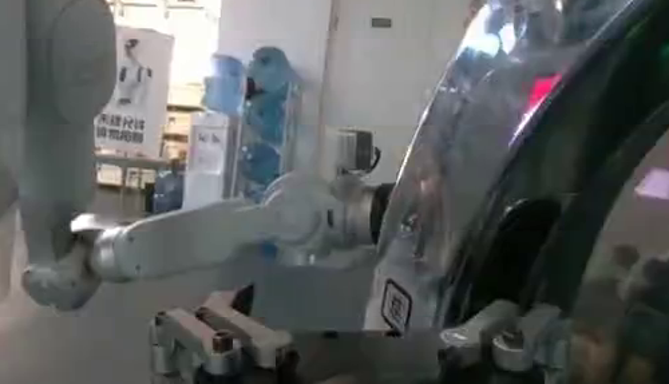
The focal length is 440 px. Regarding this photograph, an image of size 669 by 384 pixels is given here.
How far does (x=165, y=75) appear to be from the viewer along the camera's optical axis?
3035 mm

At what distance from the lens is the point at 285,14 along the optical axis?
3234mm

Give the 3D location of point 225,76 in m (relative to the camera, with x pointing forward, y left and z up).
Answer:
(3.046, 0.752, 0.794)

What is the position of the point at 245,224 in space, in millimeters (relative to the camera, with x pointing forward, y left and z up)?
(497, 100, -36)

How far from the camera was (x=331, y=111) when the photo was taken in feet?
10.590

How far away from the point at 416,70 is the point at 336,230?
2870 millimetres

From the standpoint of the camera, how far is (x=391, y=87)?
10.360 feet

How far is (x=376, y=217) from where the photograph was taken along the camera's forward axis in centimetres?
44.0

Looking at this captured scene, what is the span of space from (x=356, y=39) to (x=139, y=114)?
160.3cm

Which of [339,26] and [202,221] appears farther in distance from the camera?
[339,26]

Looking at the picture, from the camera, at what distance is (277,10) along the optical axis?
3.239m

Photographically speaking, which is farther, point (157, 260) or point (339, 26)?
point (339, 26)

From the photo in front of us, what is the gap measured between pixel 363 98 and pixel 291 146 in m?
0.626

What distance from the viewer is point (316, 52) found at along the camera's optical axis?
126.77 inches

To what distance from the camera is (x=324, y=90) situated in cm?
322.5

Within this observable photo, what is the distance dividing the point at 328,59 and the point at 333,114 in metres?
0.400

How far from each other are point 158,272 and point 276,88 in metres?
2.602

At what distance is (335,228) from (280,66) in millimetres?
2689

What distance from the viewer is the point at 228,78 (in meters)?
3.045

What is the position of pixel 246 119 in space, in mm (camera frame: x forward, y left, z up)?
(3017, 597, 492)
